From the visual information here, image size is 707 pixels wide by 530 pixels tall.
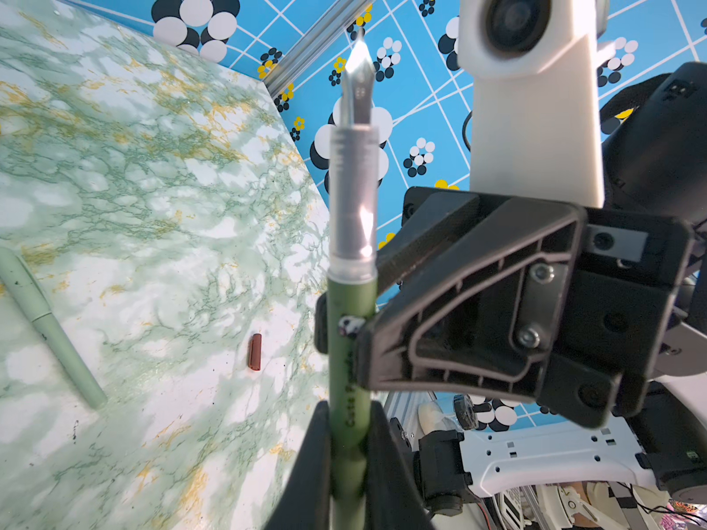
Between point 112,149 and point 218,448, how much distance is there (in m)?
0.325

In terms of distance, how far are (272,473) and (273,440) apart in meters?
0.030

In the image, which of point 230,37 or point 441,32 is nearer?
point 230,37

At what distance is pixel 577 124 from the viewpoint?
99 mm

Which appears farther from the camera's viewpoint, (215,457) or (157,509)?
(215,457)

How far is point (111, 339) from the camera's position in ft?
0.865

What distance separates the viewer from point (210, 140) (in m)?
0.459

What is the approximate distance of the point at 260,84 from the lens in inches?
26.02

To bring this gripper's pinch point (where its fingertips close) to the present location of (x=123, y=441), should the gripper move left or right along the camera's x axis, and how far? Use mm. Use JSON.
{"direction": "left", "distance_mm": 185}

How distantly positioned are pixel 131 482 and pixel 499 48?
0.355 meters

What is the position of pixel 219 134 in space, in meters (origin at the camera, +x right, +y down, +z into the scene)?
(-0.224, -0.207, 0.481)

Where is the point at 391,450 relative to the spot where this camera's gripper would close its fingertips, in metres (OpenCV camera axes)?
(0.012, -0.003, -0.022)

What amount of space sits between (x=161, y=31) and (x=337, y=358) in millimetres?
631

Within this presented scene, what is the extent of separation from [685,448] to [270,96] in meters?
0.841

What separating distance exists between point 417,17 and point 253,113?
0.392 meters

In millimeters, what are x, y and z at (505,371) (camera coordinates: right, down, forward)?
(46, 30, 93)

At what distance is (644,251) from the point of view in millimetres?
95

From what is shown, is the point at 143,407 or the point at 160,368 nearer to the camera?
the point at 143,407

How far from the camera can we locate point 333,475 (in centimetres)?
8.2

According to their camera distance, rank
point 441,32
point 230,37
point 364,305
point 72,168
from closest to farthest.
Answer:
1. point 364,305
2. point 72,168
3. point 230,37
4. point 441,32

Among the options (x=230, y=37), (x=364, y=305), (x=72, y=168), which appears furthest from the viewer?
(x=230, y=37)

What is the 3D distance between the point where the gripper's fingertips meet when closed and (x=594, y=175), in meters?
0.112

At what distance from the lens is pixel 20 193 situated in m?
0.244

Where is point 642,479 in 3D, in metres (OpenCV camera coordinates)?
(0.301, 0.210, 0.332)

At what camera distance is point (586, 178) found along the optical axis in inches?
4.01

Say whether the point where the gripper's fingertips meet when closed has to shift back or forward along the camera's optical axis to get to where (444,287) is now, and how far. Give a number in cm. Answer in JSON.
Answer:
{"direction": "back", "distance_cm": 2.4}

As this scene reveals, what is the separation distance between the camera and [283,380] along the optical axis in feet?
1.338
